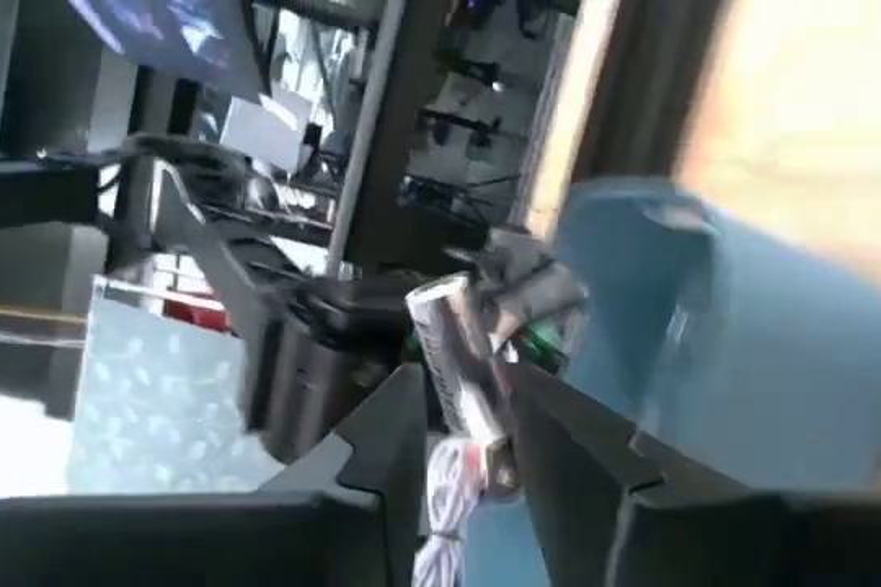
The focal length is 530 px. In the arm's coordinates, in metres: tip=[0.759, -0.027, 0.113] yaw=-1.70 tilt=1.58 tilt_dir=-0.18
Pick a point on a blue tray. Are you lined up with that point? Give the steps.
Blue tray: at (741, 359)
Going straight down, the gripper lands at: (762, 452)
Gap right in the image ~ 0.019 m (measured parallel to the ground, though from here the point appears left of the landing spot)
Gap up in the image ~ 0.000 m
Image right, in the arm's axes = (cos(yaw), sin(yaw)) = (cos(-1.70), sin(-1.70)) = (-0.129, -0.992)
Image up, in the arm's axes = (-sin(yaw), cos(yaw)) = (0.992, -0.129)
Move = gap right * image right + gap up * image up = 0.019 * (-0.129, -0.992) + 0.000 * (0.992, -0.129) = (-0.002, -0.019) m
New position = tip + move = (0.759, -0.027) + (-0.002, -0.019) = (0.757, -0.046) m
Length of the move = sqrt((-0.002)**2 + (-0.019)**2) = 0.019 m
Lined up (within 0.02 m)? 0.019 < 0.02, so yes
